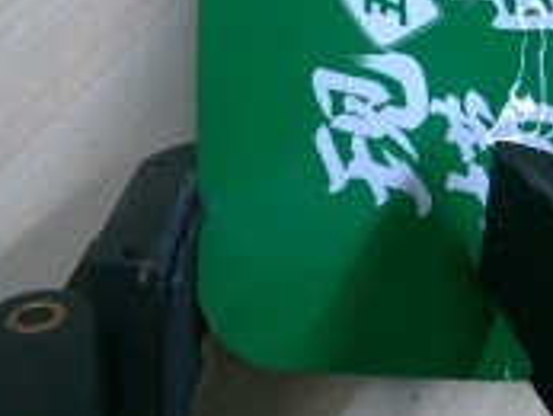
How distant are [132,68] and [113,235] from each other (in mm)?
56

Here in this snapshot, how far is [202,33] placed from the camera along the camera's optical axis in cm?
10.0

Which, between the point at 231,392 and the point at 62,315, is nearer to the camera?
the point at 62,315

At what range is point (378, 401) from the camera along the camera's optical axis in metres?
0.118

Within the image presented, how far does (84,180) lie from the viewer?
4.61 inches

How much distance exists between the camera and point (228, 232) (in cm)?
9.2

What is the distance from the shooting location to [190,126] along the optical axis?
123 mm

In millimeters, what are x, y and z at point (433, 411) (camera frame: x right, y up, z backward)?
(26, -34, -119)

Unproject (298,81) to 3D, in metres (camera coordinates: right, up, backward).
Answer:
(0.003, 0.019, -0.101)

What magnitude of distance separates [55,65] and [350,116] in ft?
0.176

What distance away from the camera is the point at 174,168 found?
92mm

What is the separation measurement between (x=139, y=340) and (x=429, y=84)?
0.214 feet

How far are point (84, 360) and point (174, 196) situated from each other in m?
0.027

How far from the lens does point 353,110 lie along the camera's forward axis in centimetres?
10.3

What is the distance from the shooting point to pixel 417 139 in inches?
4.39

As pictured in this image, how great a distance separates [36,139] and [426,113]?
0.065 m

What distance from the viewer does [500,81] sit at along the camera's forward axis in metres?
0.123

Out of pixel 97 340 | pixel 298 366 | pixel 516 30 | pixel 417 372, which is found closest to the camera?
pixel 97 340

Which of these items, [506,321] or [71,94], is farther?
[71,94]

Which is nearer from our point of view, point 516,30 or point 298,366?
point 298,366

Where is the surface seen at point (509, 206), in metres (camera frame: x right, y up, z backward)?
(0.031, 0.000, -0.090)

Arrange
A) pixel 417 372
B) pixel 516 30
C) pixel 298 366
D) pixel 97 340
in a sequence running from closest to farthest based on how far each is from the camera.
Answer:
pixel 97 340 < pixel 298 366 < pixel 417 372 < pixel 516 30

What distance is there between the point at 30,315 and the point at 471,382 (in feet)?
0.265
